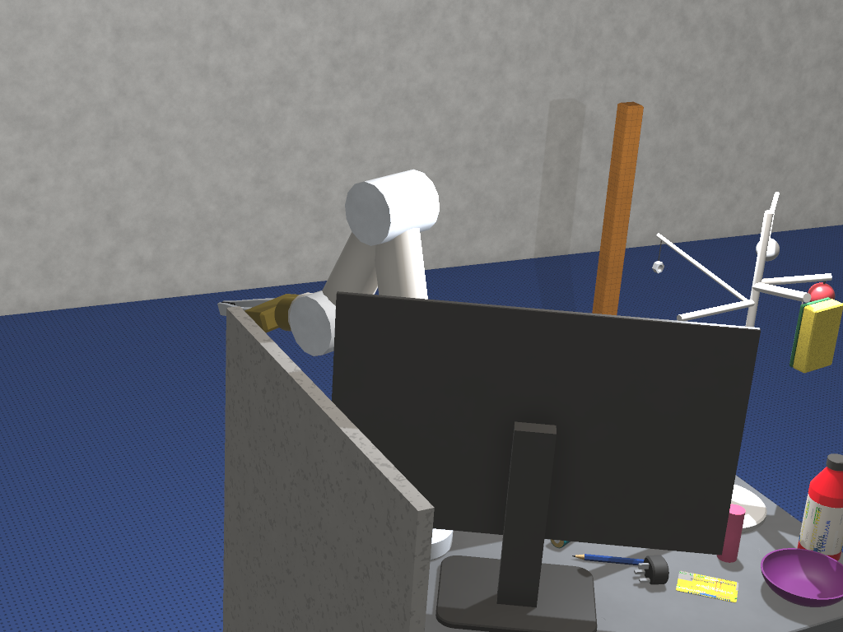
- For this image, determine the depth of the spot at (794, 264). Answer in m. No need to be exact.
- 5.4 m
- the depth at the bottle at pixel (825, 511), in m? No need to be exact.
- 2.1 m
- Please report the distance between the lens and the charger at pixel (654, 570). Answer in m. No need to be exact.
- 2.0 m
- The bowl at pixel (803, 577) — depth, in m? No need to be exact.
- 2.1 m
